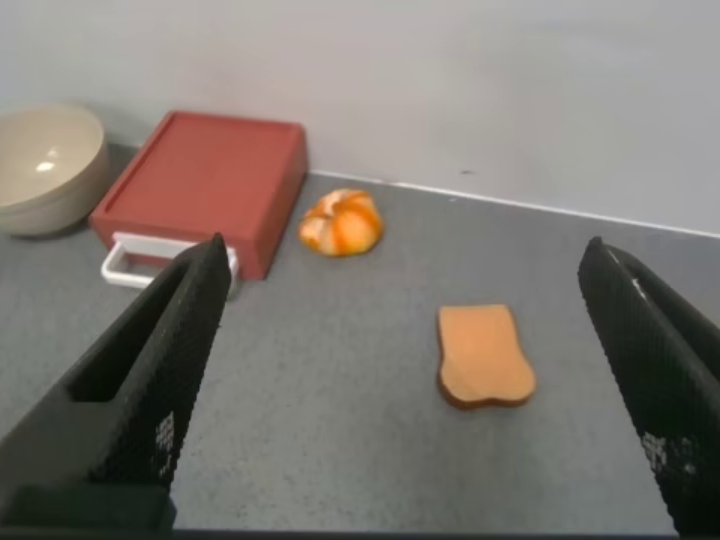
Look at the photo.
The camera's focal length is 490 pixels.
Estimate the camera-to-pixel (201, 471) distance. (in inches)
~18 inches
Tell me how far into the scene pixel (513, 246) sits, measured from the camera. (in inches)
~24 inches
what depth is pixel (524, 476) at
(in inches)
~17 inches
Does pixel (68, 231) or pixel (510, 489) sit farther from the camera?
pixel (68, 231)
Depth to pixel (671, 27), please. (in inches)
~19 inches
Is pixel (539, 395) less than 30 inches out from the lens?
yes
